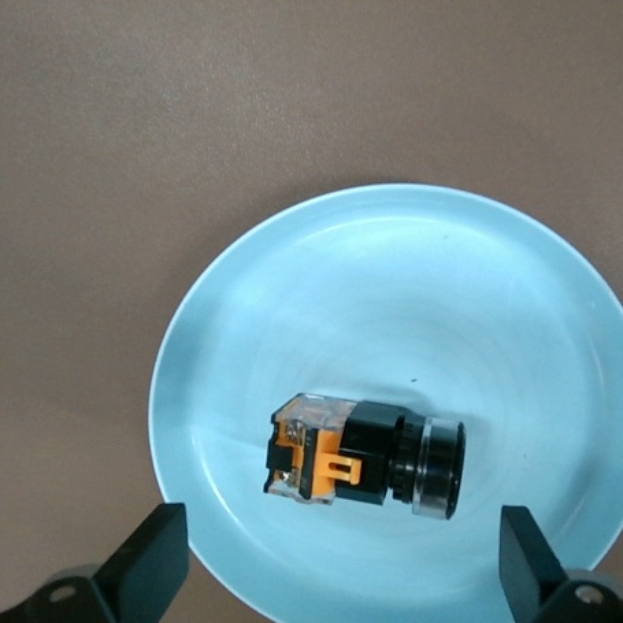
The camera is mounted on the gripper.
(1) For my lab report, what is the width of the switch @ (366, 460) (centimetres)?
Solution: 3.6 centimetres
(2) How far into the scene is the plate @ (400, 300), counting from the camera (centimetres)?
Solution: 20.2 centimetres
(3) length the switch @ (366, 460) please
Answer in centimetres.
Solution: 6.7 centimetres
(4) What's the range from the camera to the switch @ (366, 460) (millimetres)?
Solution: 179 millimetres
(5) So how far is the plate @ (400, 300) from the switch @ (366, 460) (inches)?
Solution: 2.4 inches
